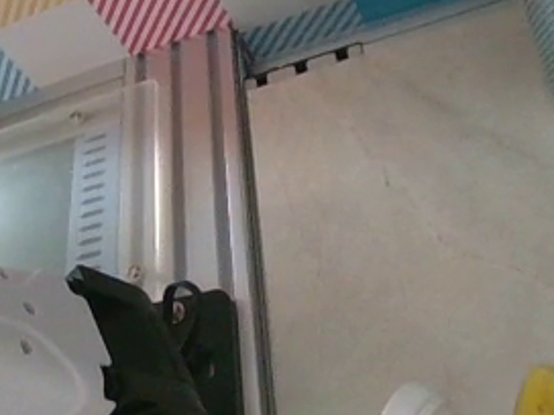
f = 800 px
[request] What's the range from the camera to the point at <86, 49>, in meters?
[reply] 0.60 meters
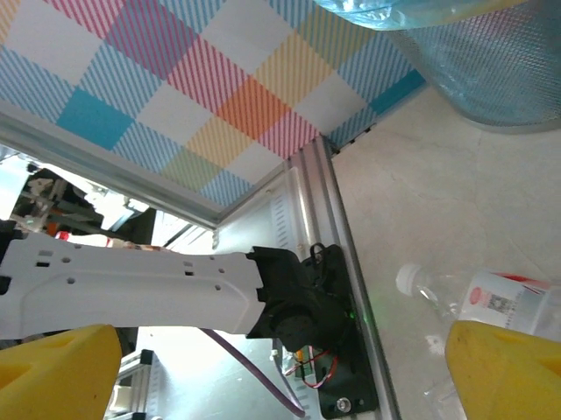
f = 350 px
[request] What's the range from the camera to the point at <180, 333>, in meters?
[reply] 0.67 meters
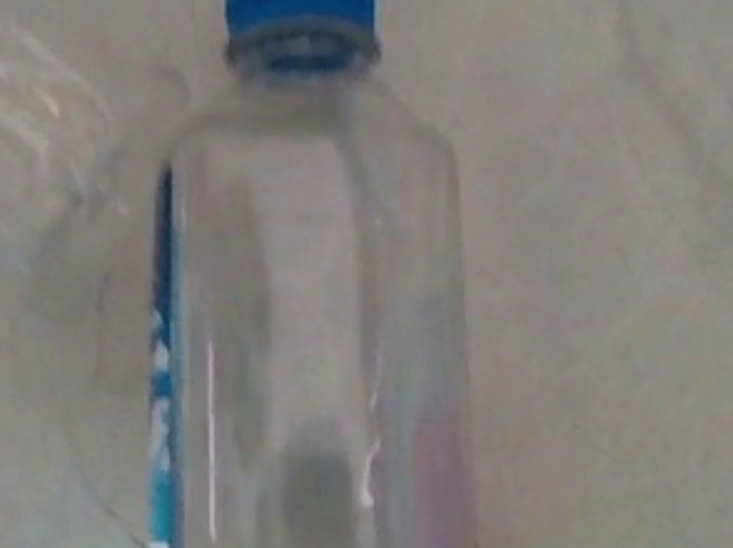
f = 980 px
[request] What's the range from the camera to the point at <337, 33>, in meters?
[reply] 0.19 meters
